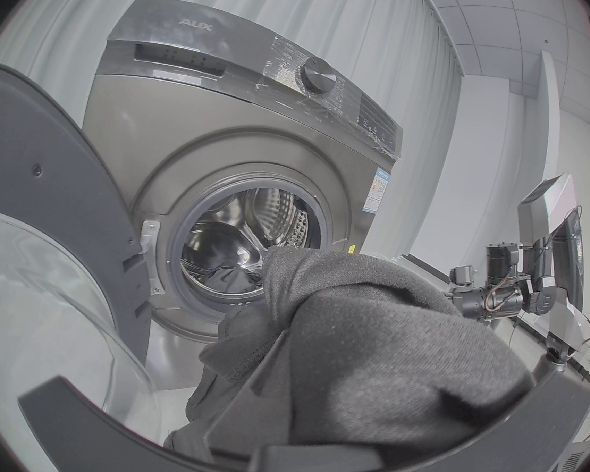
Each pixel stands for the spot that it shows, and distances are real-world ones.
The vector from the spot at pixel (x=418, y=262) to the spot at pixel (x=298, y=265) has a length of 273 centimeters.
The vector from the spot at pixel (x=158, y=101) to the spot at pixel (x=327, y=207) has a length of 33 centimeters.
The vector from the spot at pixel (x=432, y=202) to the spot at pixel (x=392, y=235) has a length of 98 centimeters.
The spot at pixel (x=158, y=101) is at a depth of 15 centimeters.
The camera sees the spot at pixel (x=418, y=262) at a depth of 218 centimeters.
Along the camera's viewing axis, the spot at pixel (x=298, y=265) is 9 centimeters out.
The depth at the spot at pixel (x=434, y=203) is 200 centimeters.
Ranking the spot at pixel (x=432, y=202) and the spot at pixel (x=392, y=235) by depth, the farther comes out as the spot at pixel (x=432, y=202).
